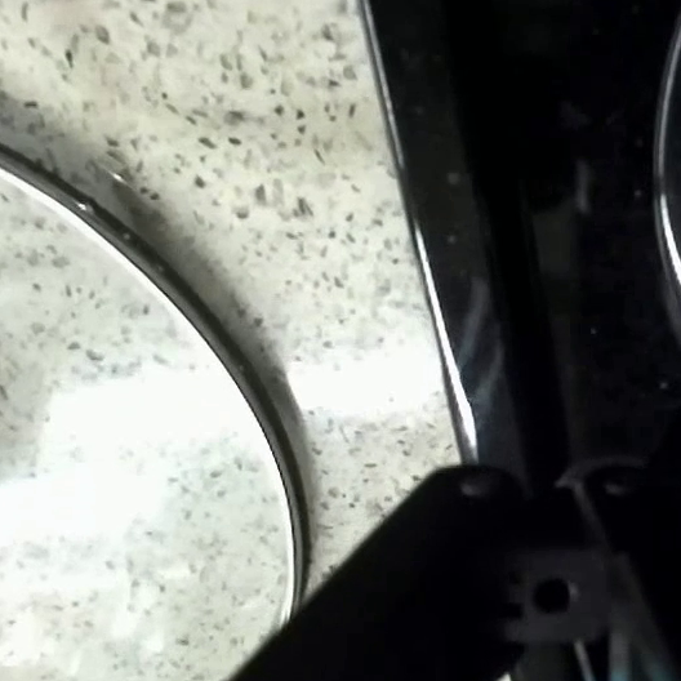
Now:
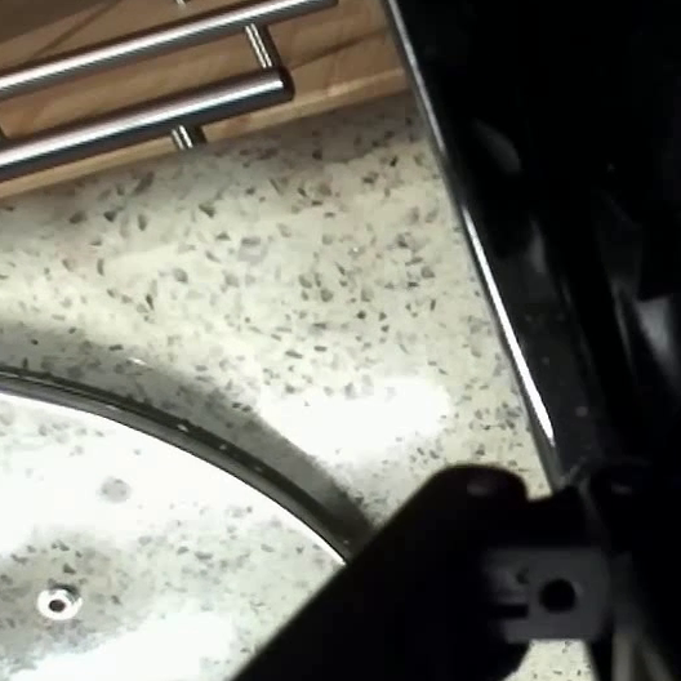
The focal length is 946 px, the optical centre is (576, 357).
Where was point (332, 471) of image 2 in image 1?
[233, 283]
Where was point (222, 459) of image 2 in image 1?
[119, 240]
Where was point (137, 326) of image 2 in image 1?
[54, 84]
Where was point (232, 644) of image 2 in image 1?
[114, 464]
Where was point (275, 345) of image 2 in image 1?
[189, 128]
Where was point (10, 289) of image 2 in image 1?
out of view
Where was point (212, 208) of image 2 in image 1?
out of view
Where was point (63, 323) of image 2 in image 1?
out of view
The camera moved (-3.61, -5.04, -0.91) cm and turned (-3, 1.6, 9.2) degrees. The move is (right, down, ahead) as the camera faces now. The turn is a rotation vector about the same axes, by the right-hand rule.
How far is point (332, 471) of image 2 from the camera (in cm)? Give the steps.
Match in image 1: (233, 283)
Lens distortion: small
Corrected for the turn = (233, 283) rotated by (3, -1.6, -9.2) degrees = (190, 291)
Shift in y = 291 − 471 = -180 px
Pixels from centre = 291 − 357 = -66 px
Depth = (focal length × move down − pixels from centre × move ahead) ÷ shift = (946 × (-5.04) − (-66) × (-0.91)) ÷ (-180) = (-4767.84 − 60.06) ÷ (-180) = -4827.9 ÷ (-180) = 26.8 cm
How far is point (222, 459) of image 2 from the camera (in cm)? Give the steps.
Match in image 1: (119, 240)
Lens distortion: small
Corrected for the turn = (119, 240) rotated by (3, -1.6, -9.2) degrees = (66, 266)
Shift in y = 266 − 459 = -193 px
Pixels from centre = 266 − 357 = -91 px
Depth = (focal length × move down − pixels from centre × move ahead) ÷ shift = (946 × (-5.04) − (-91) × (-0.91)) ÷ (-193) = (-4767.84 − 82.81) ÷ (-193) = -4850.65 ÷ (-193) = 25.1 cm
